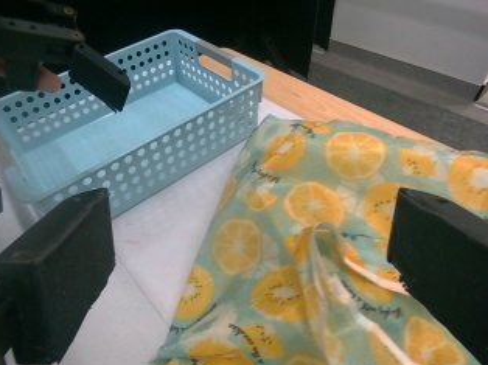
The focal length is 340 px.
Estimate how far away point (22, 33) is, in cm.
18.4
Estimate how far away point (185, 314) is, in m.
0.280
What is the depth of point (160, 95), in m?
0.539
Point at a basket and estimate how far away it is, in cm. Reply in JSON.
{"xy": [73, 148], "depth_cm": 46.8}
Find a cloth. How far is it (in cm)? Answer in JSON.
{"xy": [297, 305], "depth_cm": 22.7}
